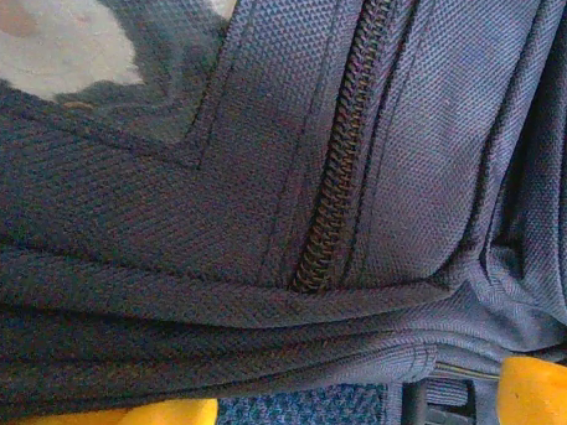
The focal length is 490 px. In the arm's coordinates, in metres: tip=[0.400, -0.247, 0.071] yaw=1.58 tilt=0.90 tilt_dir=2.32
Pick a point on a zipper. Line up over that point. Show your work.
Zipper: pixel (333, 202)
Going straight down, the gripper lands at: (345, 377)
Offset right in the image ≈ -0.009 m
Offset up in the image ≈ 0.033 m
Image right, in the arm's axes = (cos(yaw), sin(yaw)) = (cos(1.58), sin(1.58)) = (-0.009, 1.000)
Image up, in the arm's axes = (-sin(yaw), cos(yaw)) = (-1.000, -0.009)
Move = offset right · image right + offset up · image up = -0.009 · (-0.009, 1.000) + 0.033 · (-1.000, -0.009) = (-0.033, -0.009) m
New position = tip + move = (0.400, -0.247) + (-0.033, -0.009) = (0.367, -0.256) m
Distance to move = √((-0.033)² + (-0.009)²) = 0.034 m
Lined up already (within 0.02 m)? 0.034 ≥ 0.02, so no
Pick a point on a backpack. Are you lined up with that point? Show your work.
Backpack: pixel (303, 162)
Going straight down, the gripper lands at: (345, 377)
Offset right in the image ≈ -0.016 m
Offset up in the image ≈ 0.040 m
Image right, in the arm's axes = (cos(yaw), sin(yaw)) = (cos(1.58), sin(1.58)) = (-0.009, 1.000)
Image up, in the arm's axes = (-sin(yaw), cos(yaw)) = (-1.000, -0.009)
Move = offset right · image right + offset up · image up = -0.016 · (-0.009, 1.000) + 0.040 · (-1.000, -0.009) = (-0.040, -0.016) m
New position = tip + move = (0.400, -0.247) + (-0.040, -0.016) = (0.360, -0.263) m
Distance to move = √((-0.040)² + (-0.016)²) = 0.043 m
Lined up (within 0.02 m)? 0.043 ≥ 0.02, so no
